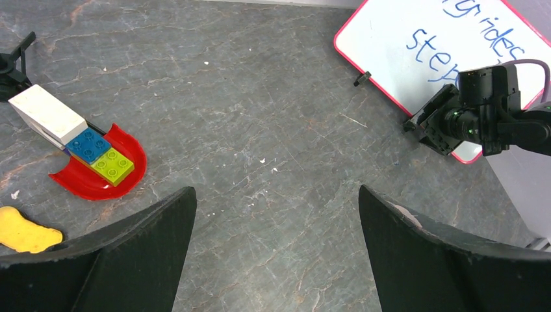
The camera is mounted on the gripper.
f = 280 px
Input: Turning the photo upside down by spinning it 180 degrees, on which side would the white block at pixel column 52, row 119 appear, left or right?
Output: right
Input: For a grab at the centre of this view, which way should the robot correct to get the blue block at pixel column 88, row 145, right or left?
Output: left
Input: Would shoving the green block at pixel column 114, row 166 leftward bring it closer to the middle of the picture?
Output: no
